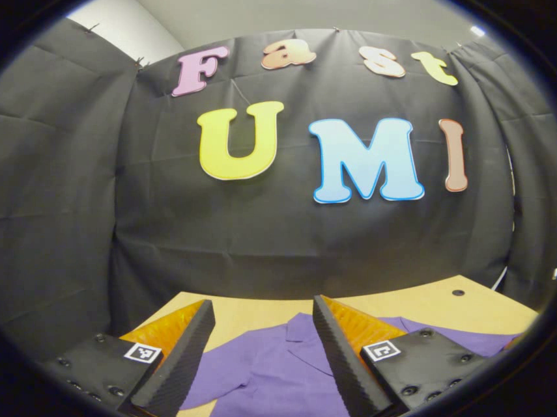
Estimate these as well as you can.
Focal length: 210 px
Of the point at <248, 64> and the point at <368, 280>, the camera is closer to the point at <368, 280>.
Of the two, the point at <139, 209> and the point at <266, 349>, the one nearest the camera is the point at <266, 349>.
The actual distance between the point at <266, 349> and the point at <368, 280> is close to forty-five centimetres.
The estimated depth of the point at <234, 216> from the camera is seventy-three centimetres.
